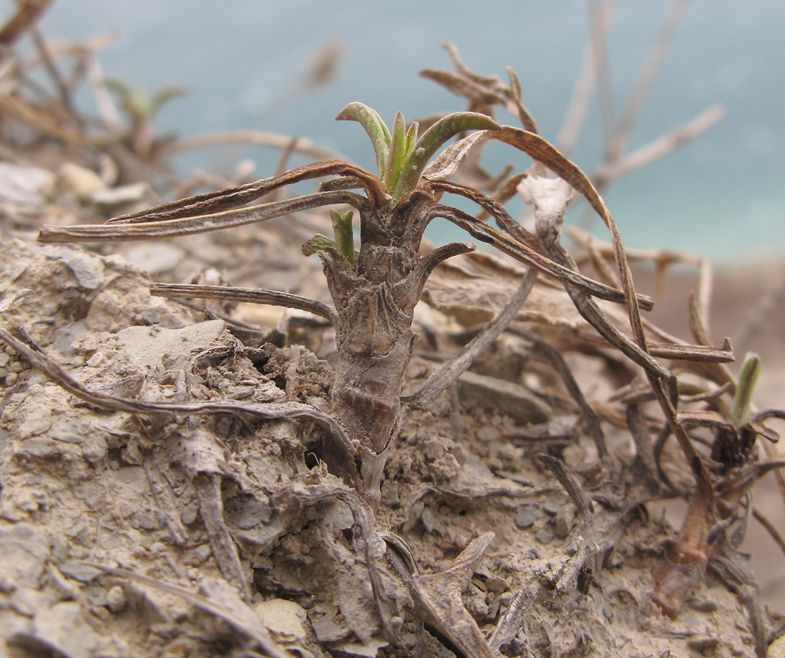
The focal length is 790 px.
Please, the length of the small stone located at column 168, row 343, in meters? 0.016 m
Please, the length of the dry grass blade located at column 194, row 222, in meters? 0.046 m
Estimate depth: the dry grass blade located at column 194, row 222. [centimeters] 11.0 cm
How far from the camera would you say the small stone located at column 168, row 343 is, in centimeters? 12.6 cm
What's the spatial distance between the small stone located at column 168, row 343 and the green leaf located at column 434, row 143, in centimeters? 5.3 cm
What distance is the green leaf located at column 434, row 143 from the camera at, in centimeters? 11.5 cm
